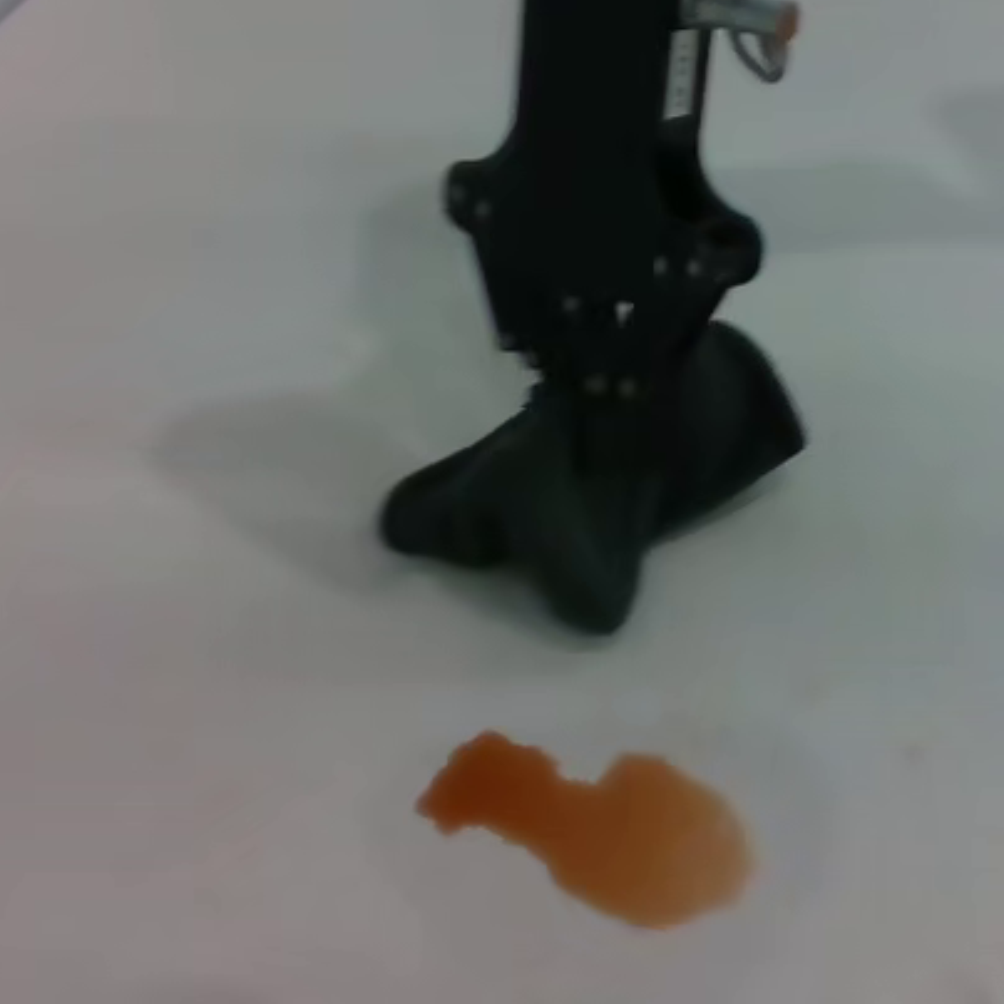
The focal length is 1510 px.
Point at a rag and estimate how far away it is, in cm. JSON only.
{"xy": [600, 468], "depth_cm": 39.9}
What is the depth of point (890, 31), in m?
0.695
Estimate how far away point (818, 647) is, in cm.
40.1
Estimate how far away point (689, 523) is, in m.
0.438
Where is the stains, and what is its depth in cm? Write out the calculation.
Location: (600, 821)
Edge pixels: (461, 748), (740, 891)
Size in pixels = √((740 − 461)² + (891 − 748)²) = 314 px
Real size ≈ 7.8 cm
Distance from the camera = focal length × real size / size in pixels = 1510 × 7.8 / 314 = 37.5 cm
